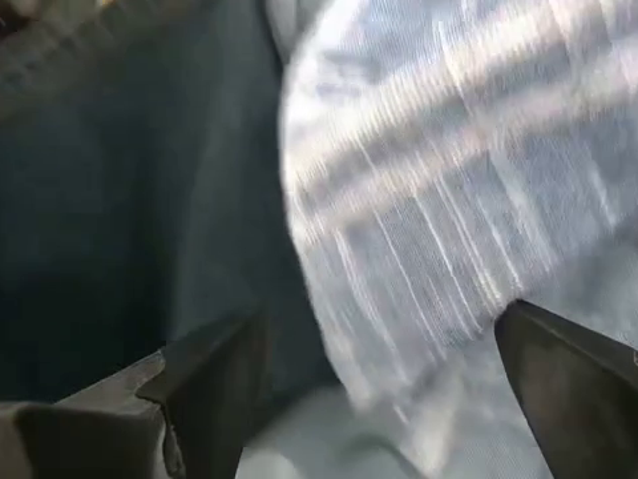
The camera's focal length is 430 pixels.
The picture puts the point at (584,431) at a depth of seven centimetres.
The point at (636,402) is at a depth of six centimetres.
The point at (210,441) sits seven centimetres from the camera.
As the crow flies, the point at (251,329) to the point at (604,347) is seven centimetres.
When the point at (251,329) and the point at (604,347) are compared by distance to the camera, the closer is the point at (604,347).
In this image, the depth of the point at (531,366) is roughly nine centimetres.
